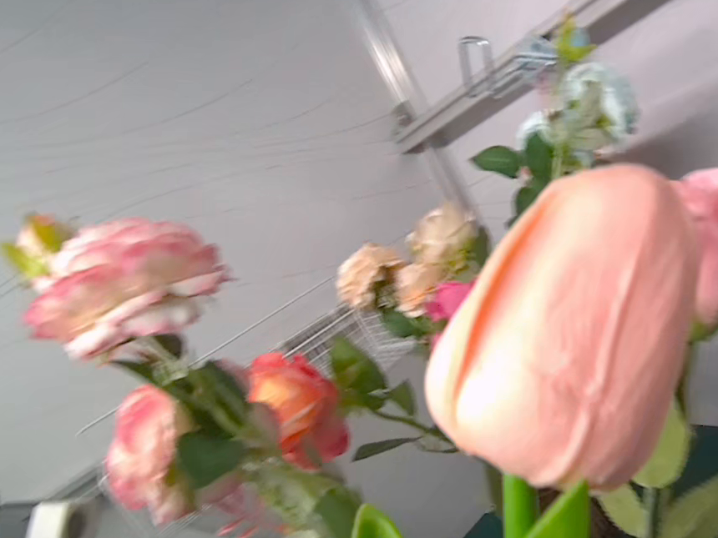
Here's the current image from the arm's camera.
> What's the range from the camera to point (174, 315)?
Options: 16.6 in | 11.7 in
11.7 in
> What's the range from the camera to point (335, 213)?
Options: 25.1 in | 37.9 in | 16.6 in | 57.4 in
37.9 in
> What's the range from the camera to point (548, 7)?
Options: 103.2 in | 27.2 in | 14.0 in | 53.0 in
27.2 in
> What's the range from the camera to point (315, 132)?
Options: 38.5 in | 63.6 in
38.5 in
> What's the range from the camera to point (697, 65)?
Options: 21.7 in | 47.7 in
21.7 in
